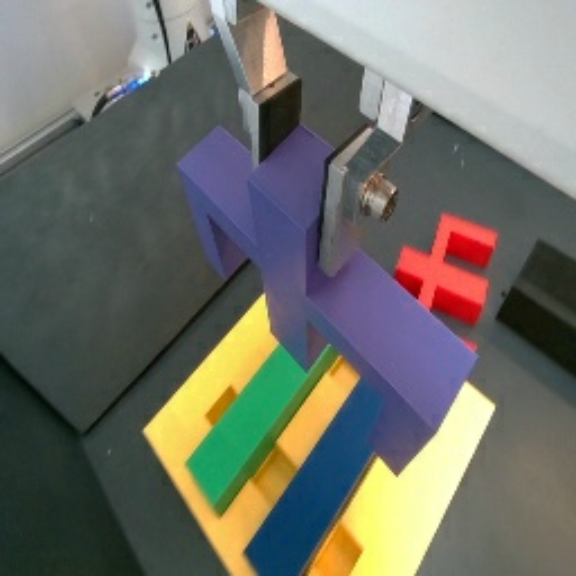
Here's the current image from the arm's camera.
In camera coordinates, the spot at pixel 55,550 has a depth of 0.264 m.
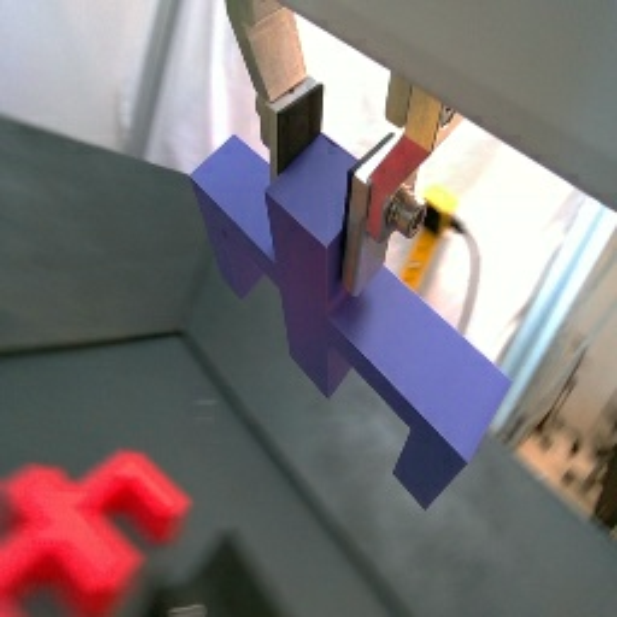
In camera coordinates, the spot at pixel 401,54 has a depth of 0.074 m.
